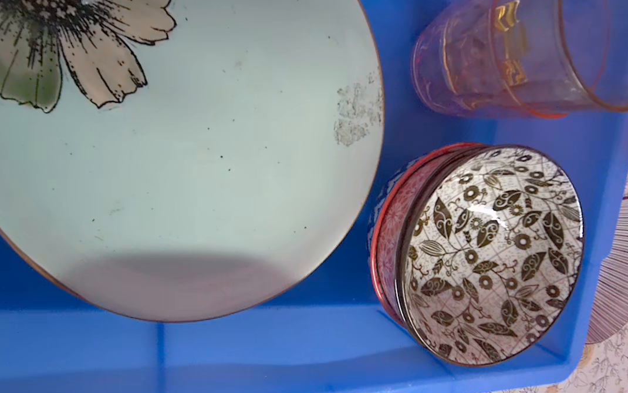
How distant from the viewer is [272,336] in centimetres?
22.5

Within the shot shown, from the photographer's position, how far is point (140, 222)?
0.666 feet

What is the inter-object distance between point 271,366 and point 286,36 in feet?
0.531

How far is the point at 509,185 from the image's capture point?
0.244 m

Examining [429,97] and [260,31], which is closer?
[260,31]

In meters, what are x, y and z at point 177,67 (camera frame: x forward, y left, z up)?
(0.201, 0.067, 0.059)

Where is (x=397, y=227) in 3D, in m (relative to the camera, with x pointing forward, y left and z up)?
(0.205, -0.044, -0.016)

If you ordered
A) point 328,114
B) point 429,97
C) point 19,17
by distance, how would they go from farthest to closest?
point 429,97 → point 328,114 → point 19,17

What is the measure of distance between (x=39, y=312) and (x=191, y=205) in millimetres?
96

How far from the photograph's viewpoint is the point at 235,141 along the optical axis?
8.51 inches

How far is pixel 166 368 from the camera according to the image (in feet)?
0.602

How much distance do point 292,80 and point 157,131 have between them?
0.247 feet

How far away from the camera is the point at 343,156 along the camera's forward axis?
23.5 cm

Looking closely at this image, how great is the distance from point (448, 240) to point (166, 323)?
0.595 ft

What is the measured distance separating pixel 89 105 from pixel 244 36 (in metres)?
0.080

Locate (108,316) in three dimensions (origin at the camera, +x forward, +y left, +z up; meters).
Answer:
(0.218, 0.111, -0.061)

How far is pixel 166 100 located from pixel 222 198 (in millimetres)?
54

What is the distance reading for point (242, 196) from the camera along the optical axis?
0.221 meters

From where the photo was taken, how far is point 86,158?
191 millimetres

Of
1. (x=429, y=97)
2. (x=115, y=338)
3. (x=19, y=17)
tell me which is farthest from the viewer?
(x=429, y=97)

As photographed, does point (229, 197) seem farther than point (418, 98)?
No

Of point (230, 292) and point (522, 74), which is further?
point (230, 292)

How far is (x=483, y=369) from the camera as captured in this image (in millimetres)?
225
